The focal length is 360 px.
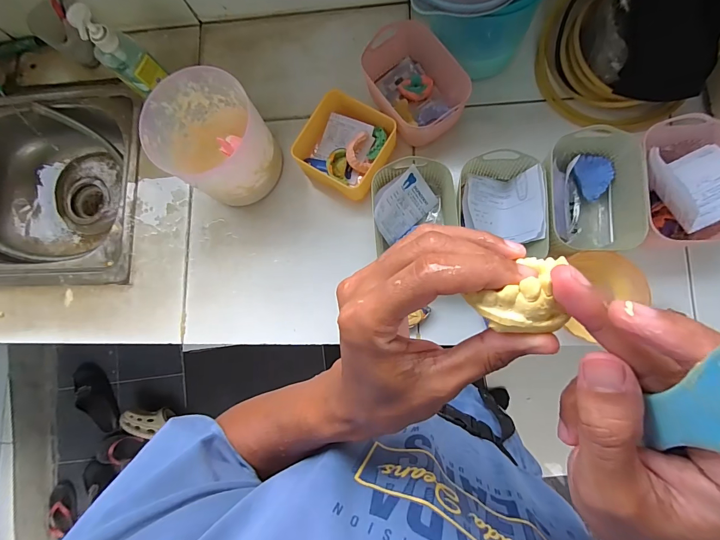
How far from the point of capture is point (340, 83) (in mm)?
659

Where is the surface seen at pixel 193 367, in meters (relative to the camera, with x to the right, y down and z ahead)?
(-0.675, 0.397, 1.453)

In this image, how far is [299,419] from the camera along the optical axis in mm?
250

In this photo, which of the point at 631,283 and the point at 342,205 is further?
the point at 342,205

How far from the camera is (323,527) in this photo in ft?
0.634

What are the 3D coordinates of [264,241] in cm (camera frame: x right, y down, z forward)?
(-16.8, -4.9, 62.8)

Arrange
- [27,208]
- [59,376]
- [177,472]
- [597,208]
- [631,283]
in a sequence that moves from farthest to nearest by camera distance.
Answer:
[59,376], [27,208], [597,208], [631,283], [177,472]

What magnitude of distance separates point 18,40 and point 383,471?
105.7 centimetres

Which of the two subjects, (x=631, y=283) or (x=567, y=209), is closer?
(x=631, y=283)

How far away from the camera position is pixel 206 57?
2.230 ft

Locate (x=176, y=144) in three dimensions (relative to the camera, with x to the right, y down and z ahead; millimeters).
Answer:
(-298, -204, 581)

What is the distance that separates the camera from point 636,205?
489mm

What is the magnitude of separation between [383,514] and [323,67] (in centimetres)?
69.7

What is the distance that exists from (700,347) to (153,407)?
5.507 feet

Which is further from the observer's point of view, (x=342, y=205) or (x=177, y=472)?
(x=342, y=205)

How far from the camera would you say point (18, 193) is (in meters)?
0.802

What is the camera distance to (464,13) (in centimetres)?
46.6

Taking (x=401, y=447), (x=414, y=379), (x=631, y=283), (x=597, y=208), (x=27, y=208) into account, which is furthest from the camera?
(x=27, y=208)

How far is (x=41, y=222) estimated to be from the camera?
2.722 ft

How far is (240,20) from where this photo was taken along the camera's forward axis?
0.695m

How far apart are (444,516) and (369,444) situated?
3.01 inches

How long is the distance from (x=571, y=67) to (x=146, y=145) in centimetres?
66.0

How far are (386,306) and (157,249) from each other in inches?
24.57
